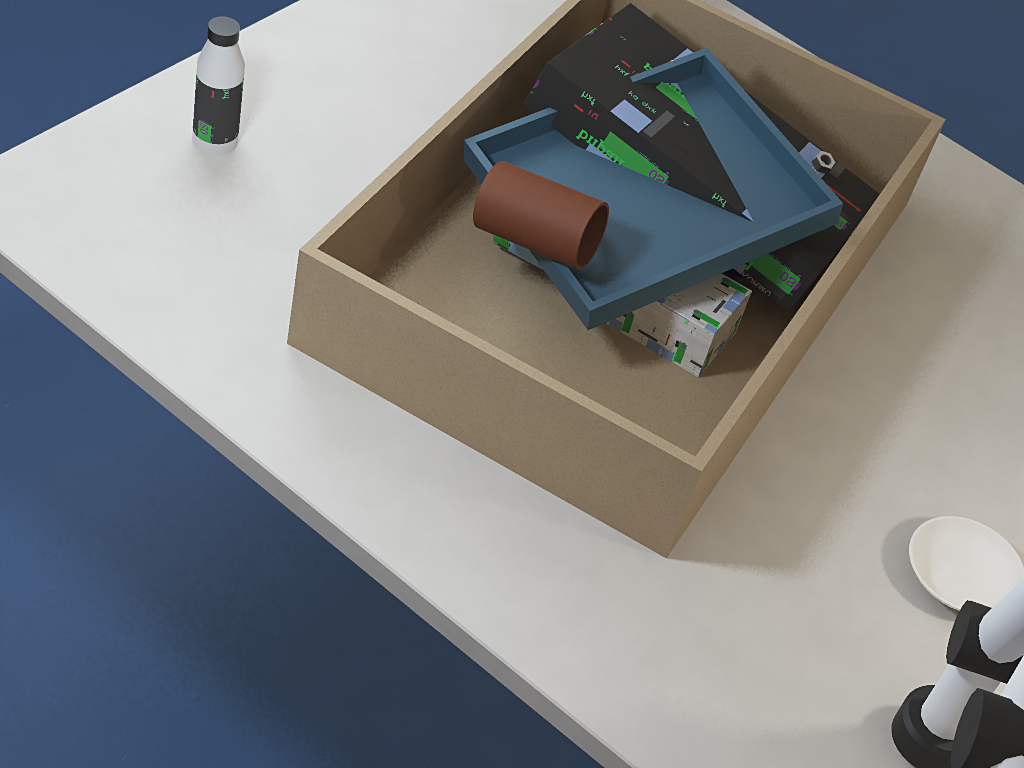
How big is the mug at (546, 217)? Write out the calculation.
Real size: about 12.5 cm
Endpoints: (479, 190), (601, 239)
Apparent size = sqrt((601 - 479)^2 + (239 - 190)^2) = 131 px
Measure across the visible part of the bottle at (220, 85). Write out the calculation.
Real size: about 4.4 cm
Endpoints: (196, 84), (242, 87)
Apparent size = sqrt((242 - 196)^2 + (87 - 84)^2) = 46 px
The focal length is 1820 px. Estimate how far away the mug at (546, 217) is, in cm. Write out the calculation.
Distance from the camera = focal length * real size / apparent size = 1820 * 12.5 / 131 = 173.7 cm
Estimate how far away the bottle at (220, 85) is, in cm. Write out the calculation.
Distance from the camera = focal length * real size / apparent size = 1820 * 4.4 / 46 = 174.1 cm
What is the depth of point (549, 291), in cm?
177.6
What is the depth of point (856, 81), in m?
1.902
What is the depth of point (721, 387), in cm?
173.0
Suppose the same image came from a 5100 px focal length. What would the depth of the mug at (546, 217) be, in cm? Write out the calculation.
Distance from the camera = focal length * real size / apparent size = 5100 * 12.5 / 131 = 486.6 cm
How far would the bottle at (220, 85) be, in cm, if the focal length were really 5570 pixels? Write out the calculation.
Distance from the camera = focal length * real size / apparent size = 5570 * 4.4 / 46 = 532.8 cm
